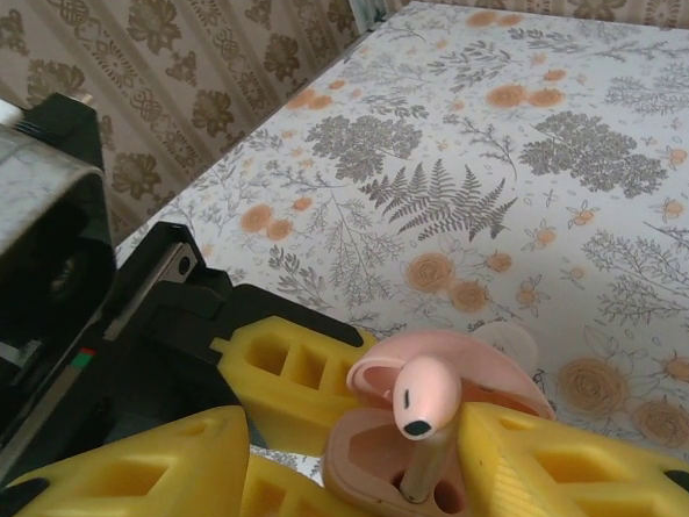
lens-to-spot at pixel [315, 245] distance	45.2 centimetres
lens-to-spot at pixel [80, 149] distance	8.5 centimetres
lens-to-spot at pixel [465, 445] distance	8.9 centimetres
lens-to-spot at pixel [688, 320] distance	29.6 centimetres
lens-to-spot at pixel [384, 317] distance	37.6 centimetres
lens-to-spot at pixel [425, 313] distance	36.5 centimetres
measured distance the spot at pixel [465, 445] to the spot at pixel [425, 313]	28.0 centimetres
